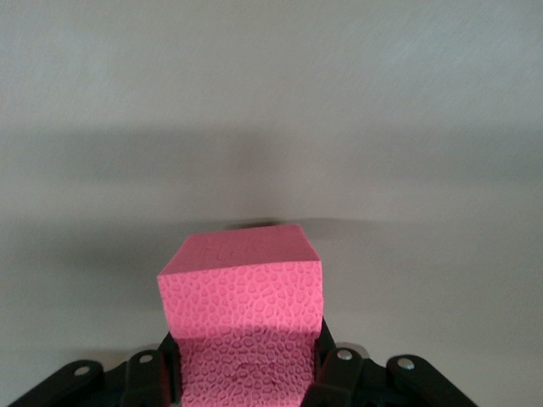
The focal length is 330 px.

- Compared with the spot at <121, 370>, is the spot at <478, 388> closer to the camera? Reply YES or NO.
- NO
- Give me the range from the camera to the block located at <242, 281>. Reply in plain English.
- I'd estimate 5 inches.
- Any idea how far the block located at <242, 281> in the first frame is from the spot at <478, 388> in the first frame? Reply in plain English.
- Roughly 9 inches in a straight line.
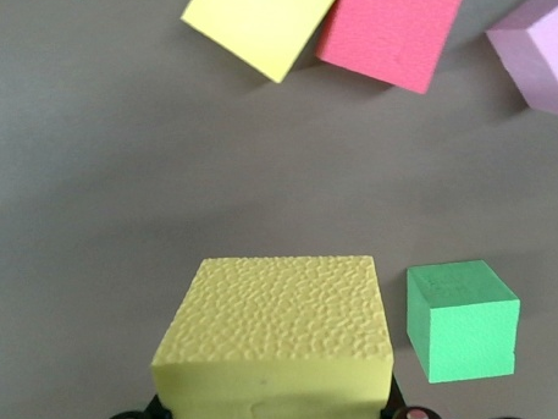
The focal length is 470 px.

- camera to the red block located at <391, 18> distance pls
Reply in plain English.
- It's about 9 inches away.
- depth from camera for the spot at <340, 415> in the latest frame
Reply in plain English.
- I'd estimate 5 inches.
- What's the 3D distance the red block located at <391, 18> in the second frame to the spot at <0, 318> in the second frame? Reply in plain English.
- It comes to 14 inches.
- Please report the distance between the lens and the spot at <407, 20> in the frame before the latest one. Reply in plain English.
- About 7 inches from the camera.
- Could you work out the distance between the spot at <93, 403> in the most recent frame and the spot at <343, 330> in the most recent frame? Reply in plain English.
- Just about 14 inches.
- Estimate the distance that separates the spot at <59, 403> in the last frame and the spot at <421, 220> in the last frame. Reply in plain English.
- Estimated: 13 inches.
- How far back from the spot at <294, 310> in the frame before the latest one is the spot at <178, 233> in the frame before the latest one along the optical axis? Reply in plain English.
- My estimate is 3 inches.
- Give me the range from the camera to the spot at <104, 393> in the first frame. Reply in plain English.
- Around 4 inches.
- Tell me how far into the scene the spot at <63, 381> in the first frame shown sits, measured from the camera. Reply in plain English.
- 4 inches, roughly.
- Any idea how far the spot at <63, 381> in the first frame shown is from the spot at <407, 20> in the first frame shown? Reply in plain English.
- Straight line: 8 inches.
